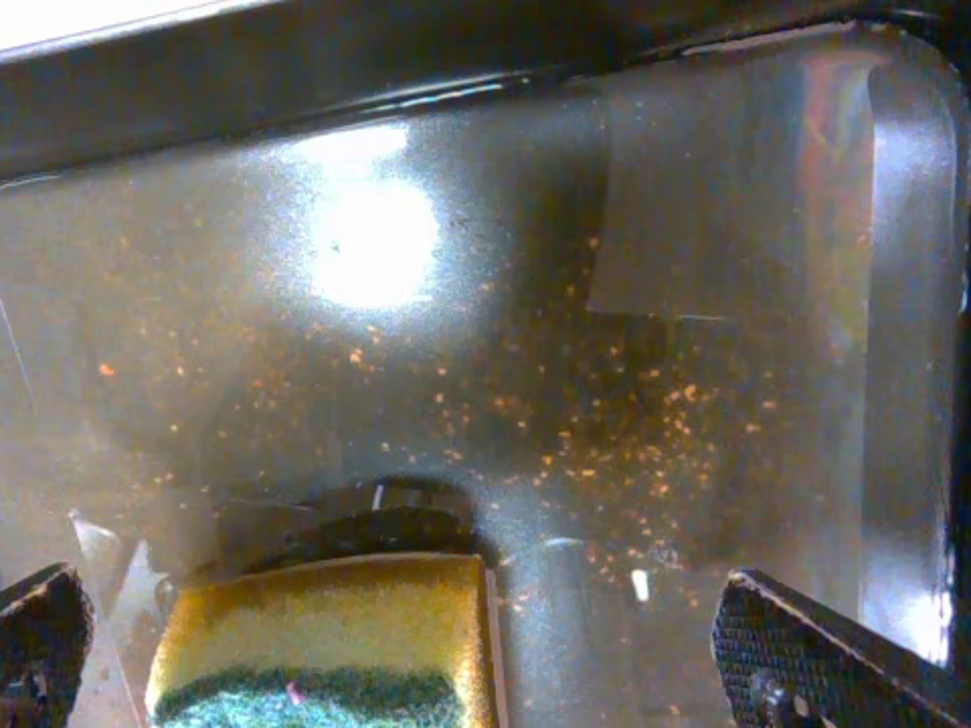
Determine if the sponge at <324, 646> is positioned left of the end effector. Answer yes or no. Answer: yes
